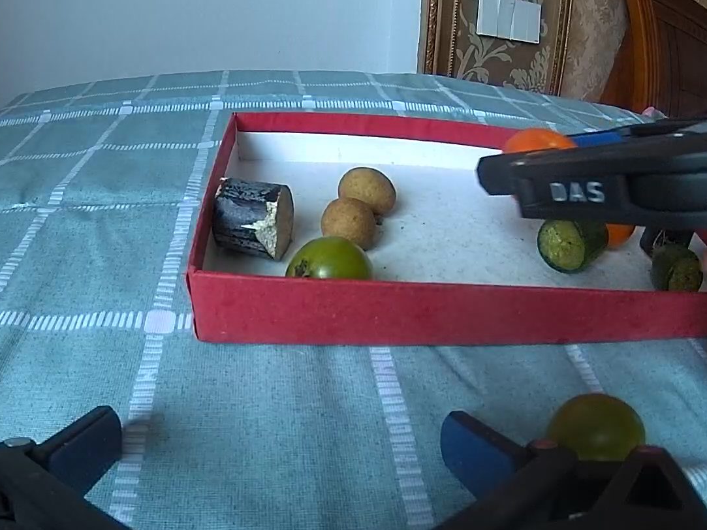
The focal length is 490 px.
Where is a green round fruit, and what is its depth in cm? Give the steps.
Location: (330, 262)
Opposite edges: (293, 256), (369, 259)
Apparent size = sqrt((369 - 293)^2 + (259 - 256)^2) = 76 px
True size: about 2.9 cm
Depth = focal length * true size / apparent size = 490 * 2.9 / 76 = 18.7 cm
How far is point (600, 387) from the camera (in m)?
0.169
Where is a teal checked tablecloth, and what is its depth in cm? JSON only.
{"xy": [1, 224], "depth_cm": 26.4}
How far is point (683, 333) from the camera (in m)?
0.184
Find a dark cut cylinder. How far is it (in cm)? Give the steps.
Location: (252, 217)
Opposite edges: (248, 256), (257, 181)
Apparent size = sqrt((257 - 248)^2 + (256 - 181)^2) = 76 px
True size: about 3.4 cm
Depth = focal length * true size / apparent size = 490 * 3.4 / 76 = 21.9 cm
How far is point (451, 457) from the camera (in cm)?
12.6
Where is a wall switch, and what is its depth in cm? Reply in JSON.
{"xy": [508, 17], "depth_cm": 76.4}
